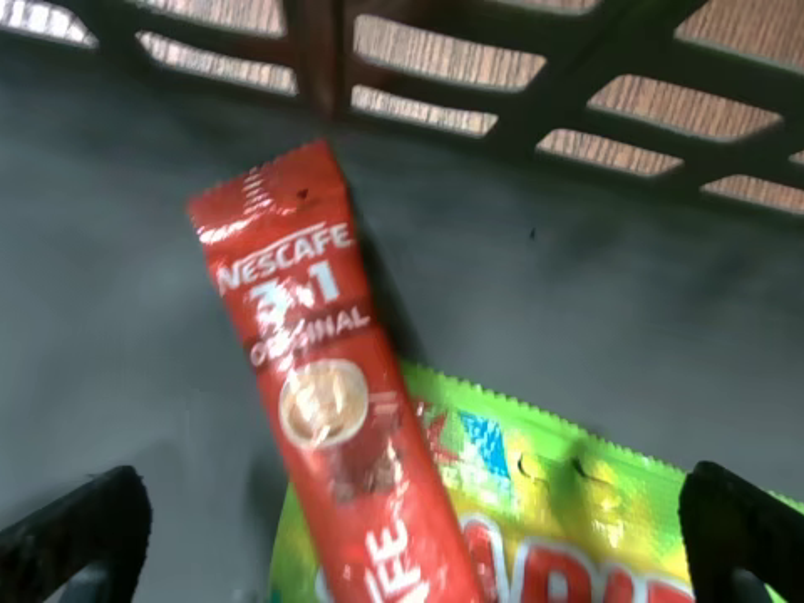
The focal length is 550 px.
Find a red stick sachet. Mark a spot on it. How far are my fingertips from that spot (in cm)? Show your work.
Where the fingertips would meet: pixel (413, 494), depth ≈ 9.5 cm
Red stick sachet: pixel (273, 220), depth ≈ 11.9 cm
Ahead = object depth - fingertip depth = 11.9 - 9.5 = 2.4 cm
Right of the fingertips ≈ -3.1 cm
Down from the fingertips ≈ -5.2 cm
Total distance = √(ahead² + right² + down²) = √(2.4² + (-3.1)² + (-5.2)²) = 6.5 cm
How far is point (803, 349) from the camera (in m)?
0.140
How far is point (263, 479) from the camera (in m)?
0.126
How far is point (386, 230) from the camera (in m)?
0.125
